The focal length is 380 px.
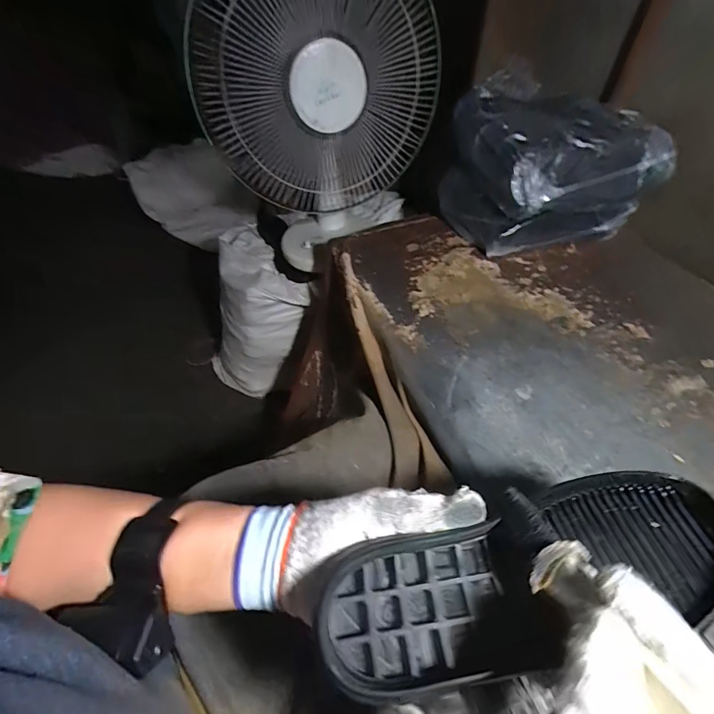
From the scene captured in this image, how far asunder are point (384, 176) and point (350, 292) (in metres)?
0.269

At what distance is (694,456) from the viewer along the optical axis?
1.472 ft

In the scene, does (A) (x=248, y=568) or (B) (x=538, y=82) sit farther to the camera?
(B) (x=538, y=82)

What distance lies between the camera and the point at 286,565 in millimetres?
254

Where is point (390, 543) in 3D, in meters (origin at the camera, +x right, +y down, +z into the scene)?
(0.021, 0.118, 0.242)

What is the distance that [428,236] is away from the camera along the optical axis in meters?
0.744

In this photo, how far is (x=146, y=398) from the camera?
1.272 metres

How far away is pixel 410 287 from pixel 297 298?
32.5cm

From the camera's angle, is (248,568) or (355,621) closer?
(355,621)

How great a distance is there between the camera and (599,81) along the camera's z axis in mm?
699

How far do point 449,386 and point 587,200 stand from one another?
1.265 ft

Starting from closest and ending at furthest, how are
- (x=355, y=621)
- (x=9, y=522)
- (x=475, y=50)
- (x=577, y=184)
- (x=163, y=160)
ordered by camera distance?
(x=355, y=621) < (x=9, y=522) < (x=577, y=184) < (x=475, y=50) < (x=163, y=160)

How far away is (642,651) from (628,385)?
1.429 ft

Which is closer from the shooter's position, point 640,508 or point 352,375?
point 640,508

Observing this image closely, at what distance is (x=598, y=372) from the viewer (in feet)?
1.747

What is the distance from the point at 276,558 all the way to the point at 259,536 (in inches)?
0.84

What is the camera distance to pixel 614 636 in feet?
0.545

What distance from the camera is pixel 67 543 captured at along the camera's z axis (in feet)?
0.864

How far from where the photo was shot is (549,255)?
27.48 inches

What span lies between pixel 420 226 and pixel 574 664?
0.716 meters

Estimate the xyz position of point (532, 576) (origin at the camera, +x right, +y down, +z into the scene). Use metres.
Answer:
(0.095, 0.119, 0.207)

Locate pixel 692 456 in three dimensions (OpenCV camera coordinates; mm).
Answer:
(393, 117, 448)

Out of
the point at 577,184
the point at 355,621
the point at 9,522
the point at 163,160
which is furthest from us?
the point at 163,160
